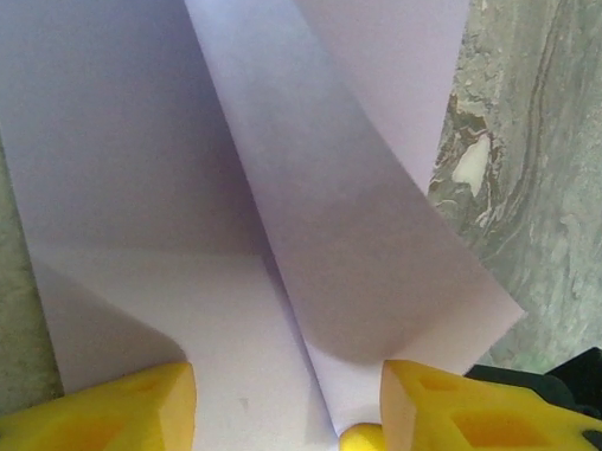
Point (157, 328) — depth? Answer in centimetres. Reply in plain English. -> The z-distance from the camera to point (157, 328) is 8.5 centimetres.
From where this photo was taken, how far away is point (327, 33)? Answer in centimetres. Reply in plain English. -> The distance between the lens and point (327, 33) is 8.5 centimetres.
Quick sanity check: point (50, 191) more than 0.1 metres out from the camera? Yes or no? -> No.
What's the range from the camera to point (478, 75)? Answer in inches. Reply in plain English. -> In camera coordinates, point (478, 75) has a depth of 5.0 inches.
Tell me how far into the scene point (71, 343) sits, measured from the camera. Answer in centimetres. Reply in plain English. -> The depth of point (71, 343) is 7.5 centimetres.
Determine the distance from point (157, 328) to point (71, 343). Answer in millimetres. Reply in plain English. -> Point (157, 328) and point (71, 343) sit about 15 millimetres from each other.
